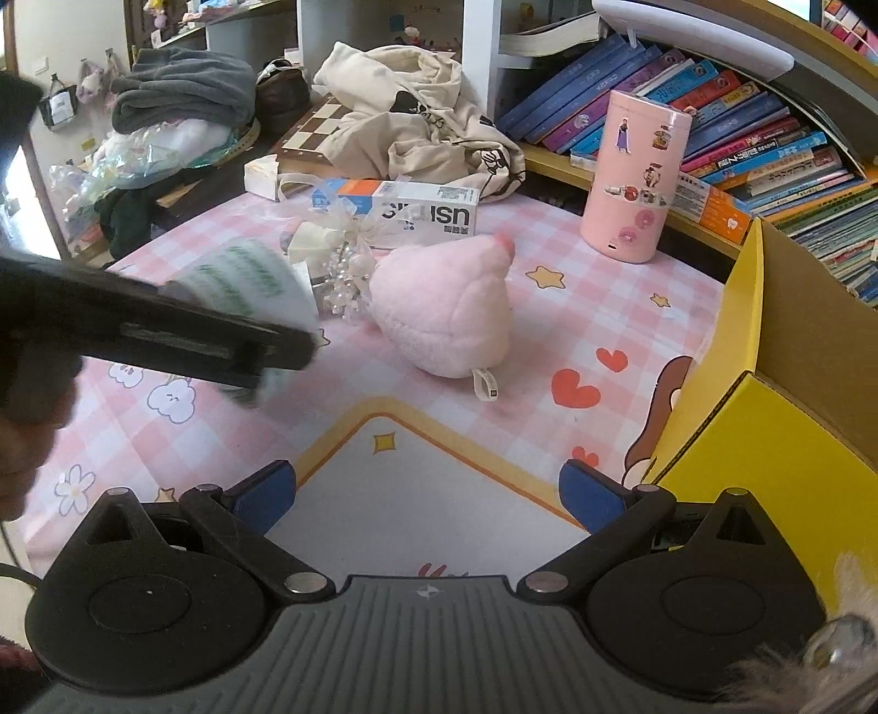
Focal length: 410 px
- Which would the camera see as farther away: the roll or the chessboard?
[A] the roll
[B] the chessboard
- B
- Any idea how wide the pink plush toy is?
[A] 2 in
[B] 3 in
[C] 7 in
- B
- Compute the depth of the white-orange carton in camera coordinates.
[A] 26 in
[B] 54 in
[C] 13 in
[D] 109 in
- C
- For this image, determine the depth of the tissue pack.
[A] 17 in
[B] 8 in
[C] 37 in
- A
